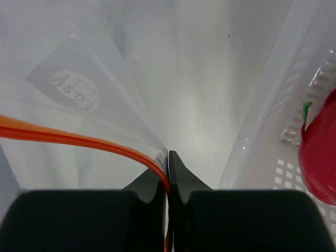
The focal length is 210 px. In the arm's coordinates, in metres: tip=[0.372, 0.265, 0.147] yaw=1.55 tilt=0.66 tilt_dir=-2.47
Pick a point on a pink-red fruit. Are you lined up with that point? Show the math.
Pink-red fruit: at (321, 157)
Spot straight below the gripper: (216, 108)
Error right in the picture: about 0.103 m
Error up in the picture: about -0.007 m
Picture right, in the arm's axes = (cos(yaw), sin(yaw)) = (cos(1.55), sin(1.55)) = (0.021, 1.000)
Picture up, in the arm's axes = (-sin(yaw), cos(yaw)) = (-1.000, 0.021)
Move = error right * picture right + error up * picture up = 0.103 * (0.021, 1.000) + (-0.007) * (-1.000, 0.021) = (0.009, 0.103) m
Target = tip + move = (0.372, 0.265) + (0.009, 0.103) = (0.381, 0.368) m
Length of the move = sqrt(0.009^2 + 0.103^2) = 0.103 m
Lined up (within 0.02 m)? 0.103 >= 0.02, so no
